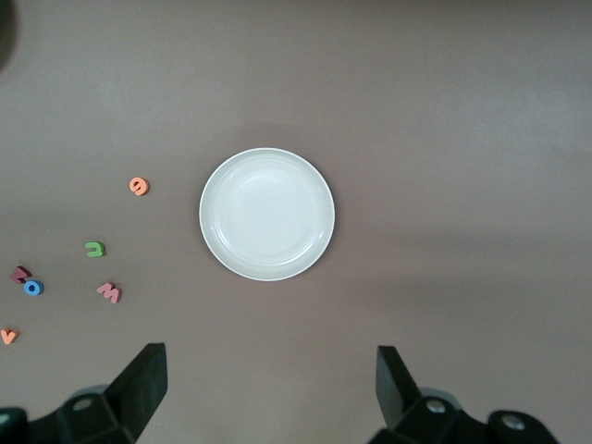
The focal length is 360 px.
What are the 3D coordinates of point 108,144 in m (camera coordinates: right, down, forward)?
(-0.286, -0.119, 0.535)

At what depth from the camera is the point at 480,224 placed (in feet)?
1.79

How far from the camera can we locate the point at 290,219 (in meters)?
0.54

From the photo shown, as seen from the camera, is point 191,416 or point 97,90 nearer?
point 97,90

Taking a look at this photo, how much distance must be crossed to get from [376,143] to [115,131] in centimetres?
39.0

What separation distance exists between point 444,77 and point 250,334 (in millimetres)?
492

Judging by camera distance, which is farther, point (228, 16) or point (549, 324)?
point (549, 324)

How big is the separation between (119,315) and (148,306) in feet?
0.17

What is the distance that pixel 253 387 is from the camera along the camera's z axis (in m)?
0.60

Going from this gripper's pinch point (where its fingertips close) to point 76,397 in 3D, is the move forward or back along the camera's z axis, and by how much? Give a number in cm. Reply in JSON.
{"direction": "back", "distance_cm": 5.6}

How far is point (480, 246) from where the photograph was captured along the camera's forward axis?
550 millimetres

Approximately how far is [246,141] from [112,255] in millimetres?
283

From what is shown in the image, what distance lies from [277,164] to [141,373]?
0.42 meters

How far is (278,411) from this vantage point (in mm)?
612

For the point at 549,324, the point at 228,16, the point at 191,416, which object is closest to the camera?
the point at 228,16

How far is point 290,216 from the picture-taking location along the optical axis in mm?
541

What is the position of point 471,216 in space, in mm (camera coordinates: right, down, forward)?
(263, -10, 543)

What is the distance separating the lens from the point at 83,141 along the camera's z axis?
535mm

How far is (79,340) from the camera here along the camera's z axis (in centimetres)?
59.7

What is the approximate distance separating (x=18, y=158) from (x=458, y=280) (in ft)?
2.32

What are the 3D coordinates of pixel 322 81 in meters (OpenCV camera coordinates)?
(0.034, -0.203, 0.512)

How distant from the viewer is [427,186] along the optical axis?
1.759 feet

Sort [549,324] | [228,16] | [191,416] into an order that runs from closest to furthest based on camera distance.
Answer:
[228,16] < [549,324] < [191,416]

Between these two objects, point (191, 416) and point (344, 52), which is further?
point (191, 416)

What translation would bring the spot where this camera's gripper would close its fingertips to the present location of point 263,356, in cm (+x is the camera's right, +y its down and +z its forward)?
(-4.8, 16.2, 43.0)

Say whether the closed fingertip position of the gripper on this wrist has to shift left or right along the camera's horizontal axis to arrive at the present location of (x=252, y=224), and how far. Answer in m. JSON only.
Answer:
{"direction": "left", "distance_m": 0.058}

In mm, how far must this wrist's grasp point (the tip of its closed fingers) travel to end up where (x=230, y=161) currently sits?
390
